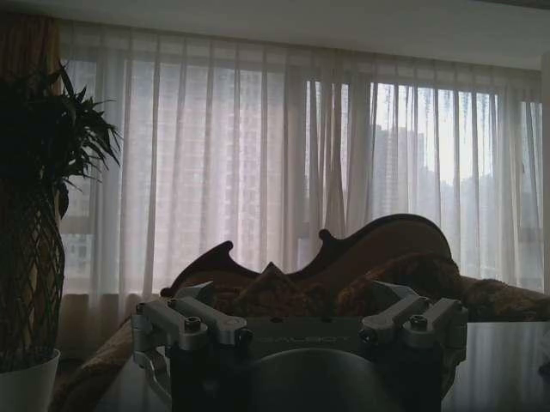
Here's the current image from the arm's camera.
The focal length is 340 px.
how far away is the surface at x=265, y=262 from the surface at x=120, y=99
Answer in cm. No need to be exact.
154 centimeters.

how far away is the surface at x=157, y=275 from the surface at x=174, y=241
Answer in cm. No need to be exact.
26 centimeters.

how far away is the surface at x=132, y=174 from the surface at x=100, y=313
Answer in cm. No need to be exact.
98 centimeters.

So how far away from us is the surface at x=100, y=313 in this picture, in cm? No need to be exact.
230 centimeters.

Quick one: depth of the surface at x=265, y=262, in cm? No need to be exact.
245 centimeters.

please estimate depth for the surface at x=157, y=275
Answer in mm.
2353 millimeters.

